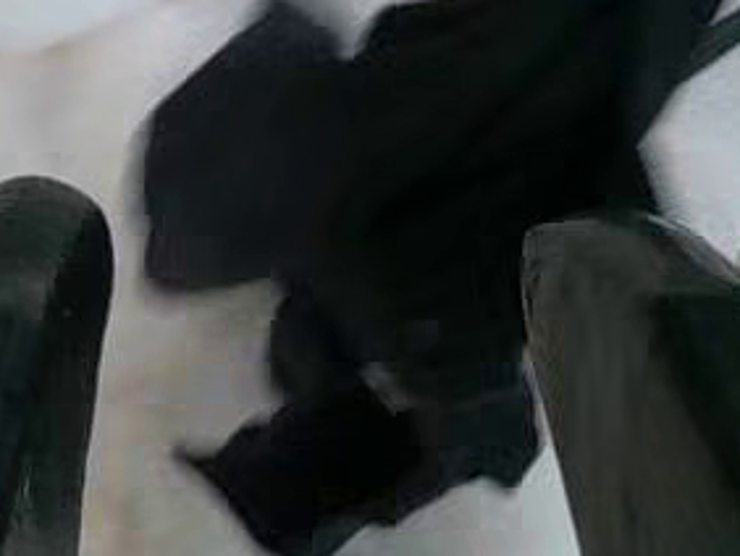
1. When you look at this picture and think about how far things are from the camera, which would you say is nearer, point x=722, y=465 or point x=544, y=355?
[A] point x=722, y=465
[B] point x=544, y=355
[A]
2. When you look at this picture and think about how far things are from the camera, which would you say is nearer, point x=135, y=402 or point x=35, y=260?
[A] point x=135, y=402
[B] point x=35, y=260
[B]
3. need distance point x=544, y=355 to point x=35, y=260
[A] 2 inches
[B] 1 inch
[A]
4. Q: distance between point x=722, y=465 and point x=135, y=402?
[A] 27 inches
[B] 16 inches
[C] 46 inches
[A]
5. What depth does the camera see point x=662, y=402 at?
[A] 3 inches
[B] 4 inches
[A]
